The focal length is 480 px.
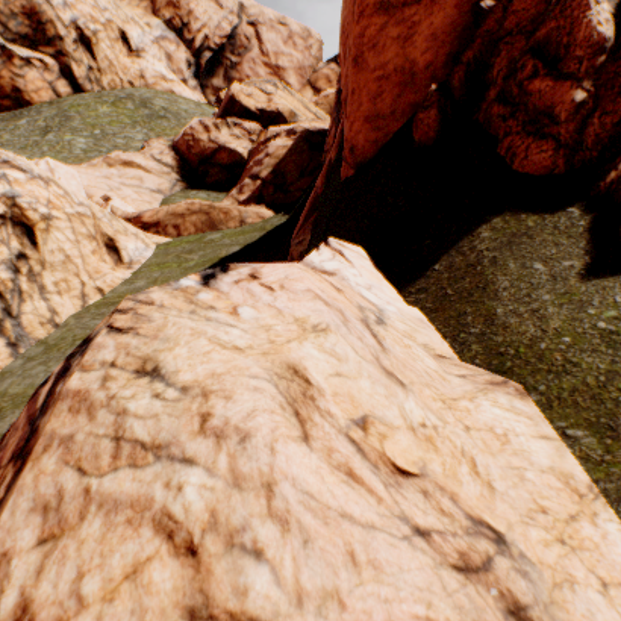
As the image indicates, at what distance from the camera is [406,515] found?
261 cm

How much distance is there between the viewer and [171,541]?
2.08 m

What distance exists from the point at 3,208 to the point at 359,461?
670 inches

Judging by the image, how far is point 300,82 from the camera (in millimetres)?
80901

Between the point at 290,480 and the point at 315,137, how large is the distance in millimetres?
29344

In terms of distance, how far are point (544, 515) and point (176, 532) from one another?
239cm

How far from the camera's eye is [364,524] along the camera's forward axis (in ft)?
7.90

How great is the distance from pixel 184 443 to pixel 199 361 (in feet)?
2.06

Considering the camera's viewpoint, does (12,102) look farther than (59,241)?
Yes

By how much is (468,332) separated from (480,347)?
0.89 feet

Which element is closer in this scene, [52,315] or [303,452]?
[303,452]

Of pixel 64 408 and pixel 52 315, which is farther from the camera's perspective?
pixel 52 315

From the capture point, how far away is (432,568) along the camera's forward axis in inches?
95.6

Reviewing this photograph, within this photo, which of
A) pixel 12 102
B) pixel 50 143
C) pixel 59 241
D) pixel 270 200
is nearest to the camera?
pixel 59 241

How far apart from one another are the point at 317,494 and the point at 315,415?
1.69ft

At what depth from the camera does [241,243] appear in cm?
2130

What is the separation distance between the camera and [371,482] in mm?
2665

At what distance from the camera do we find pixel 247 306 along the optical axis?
11.9 ft

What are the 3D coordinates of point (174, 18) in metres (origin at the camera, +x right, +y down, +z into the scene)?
(-18.83, -39.47, 69.05)

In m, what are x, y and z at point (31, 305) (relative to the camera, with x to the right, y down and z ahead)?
(-9.30, -0.14, 15.56)

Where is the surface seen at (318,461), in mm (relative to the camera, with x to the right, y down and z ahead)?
(38, 814, 2538)

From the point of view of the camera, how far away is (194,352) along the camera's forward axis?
3.00 m

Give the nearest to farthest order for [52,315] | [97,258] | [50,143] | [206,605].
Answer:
1. [206,605]
2. [52,315]
3. [97,258]
4. [50,143]
